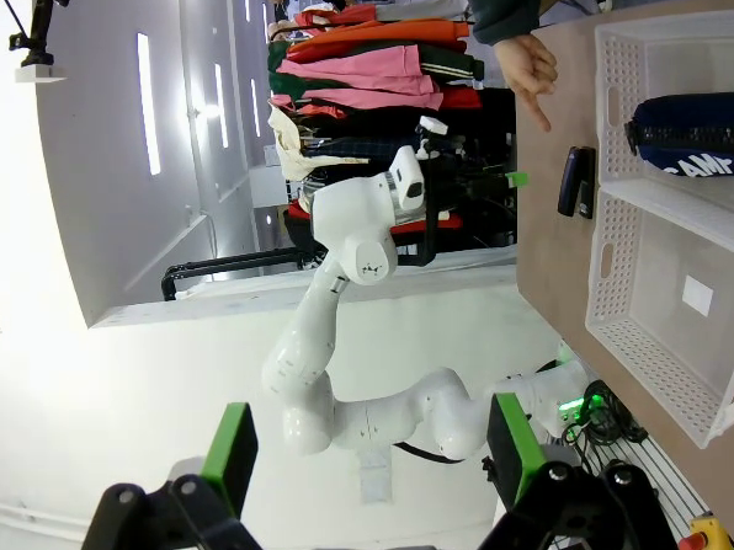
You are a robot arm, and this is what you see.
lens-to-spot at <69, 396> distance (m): 1.97
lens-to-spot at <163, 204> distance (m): 2.84
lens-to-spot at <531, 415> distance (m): 0.94
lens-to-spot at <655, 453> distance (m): 0.69
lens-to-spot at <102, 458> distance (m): 2.12
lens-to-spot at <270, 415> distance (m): 2.02
